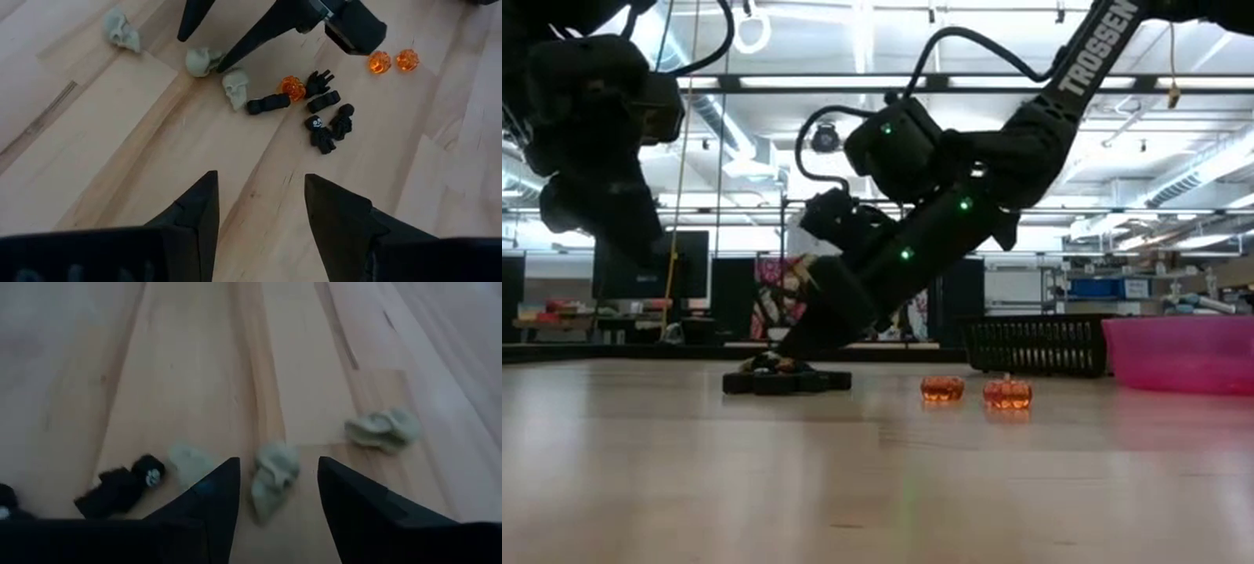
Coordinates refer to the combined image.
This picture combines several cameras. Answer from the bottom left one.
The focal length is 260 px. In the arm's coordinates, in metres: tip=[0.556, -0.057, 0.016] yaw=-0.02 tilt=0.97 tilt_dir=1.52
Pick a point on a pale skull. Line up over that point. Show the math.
Pale skull: pixel (272, 478)
Where the gripper would land: (275, 468)
Offset right in the image ~ -0.002 m
Offset up in the image ~ -0.005 m
Image right, in the arm's axes = (cos(yaw), sin(yaw)) = (cos(-0.02), sin(-0.02)) = (1.000, -0.020)
Image up, in the arm's axes = (-sin(yaw), cos(yaw)) = (0.020, 1.000)
Move = offset right * image right + offset up * image up = -0.002 * (1.000, -0.020) + (-0.005) * (0.020, 1.000) = (-0.002, -0.005) m
Target = tip + move = (0.556, -0.057) + (-0.002, -0.005) = (0.554, -0.062) m
Length of the move = sqrt((-0.002)**2 + (-0.005)**2) = 0.005 m
Already lined up (within 0.02 m)? 0.005 < 0.02, so yes
